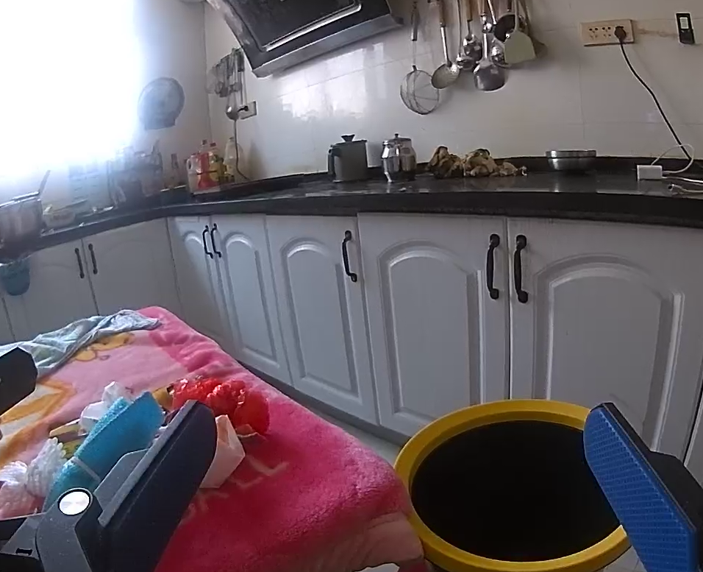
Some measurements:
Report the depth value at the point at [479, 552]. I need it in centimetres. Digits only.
51.8

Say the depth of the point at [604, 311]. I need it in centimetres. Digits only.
69.4

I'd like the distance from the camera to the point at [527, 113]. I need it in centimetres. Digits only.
123.0

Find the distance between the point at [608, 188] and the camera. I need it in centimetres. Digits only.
67.4

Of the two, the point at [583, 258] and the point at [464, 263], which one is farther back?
point at [464, 263]

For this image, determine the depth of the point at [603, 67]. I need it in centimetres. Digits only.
101.5

